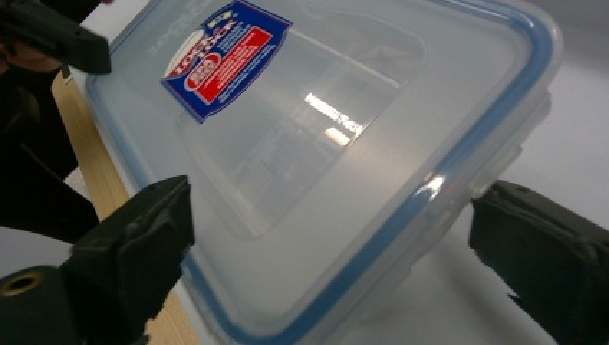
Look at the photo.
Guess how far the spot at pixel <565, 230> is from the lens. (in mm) 65 millimetres.
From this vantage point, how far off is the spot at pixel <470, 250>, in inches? 5.0 inches.
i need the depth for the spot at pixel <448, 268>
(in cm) 12.8 centimetres.
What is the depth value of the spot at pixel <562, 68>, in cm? 13.9 centimetres.
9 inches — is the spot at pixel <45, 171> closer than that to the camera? No.
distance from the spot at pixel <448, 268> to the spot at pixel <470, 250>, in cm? 1.1 centimetres.
